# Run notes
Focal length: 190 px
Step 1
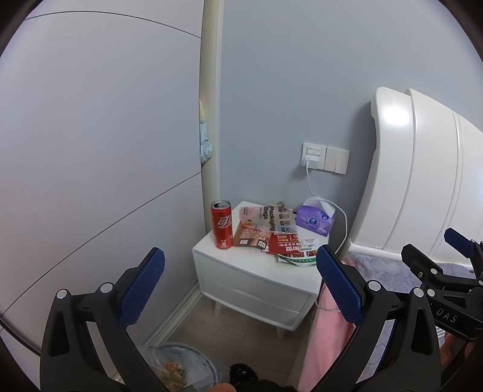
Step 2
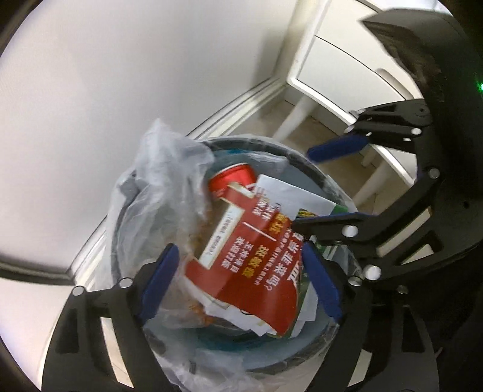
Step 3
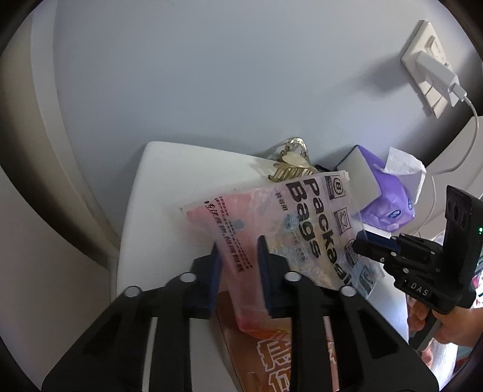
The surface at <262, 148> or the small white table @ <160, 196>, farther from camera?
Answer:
The surface at <262, 148>.
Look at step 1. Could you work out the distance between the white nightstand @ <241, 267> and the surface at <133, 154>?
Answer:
41.7 cm.
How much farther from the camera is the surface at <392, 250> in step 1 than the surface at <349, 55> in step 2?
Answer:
23.1 cm.
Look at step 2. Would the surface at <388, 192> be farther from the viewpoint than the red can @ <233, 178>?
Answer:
Yes.
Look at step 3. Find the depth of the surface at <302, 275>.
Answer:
7.8 cm.
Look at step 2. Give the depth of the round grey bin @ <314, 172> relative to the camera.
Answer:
19.3 cm.
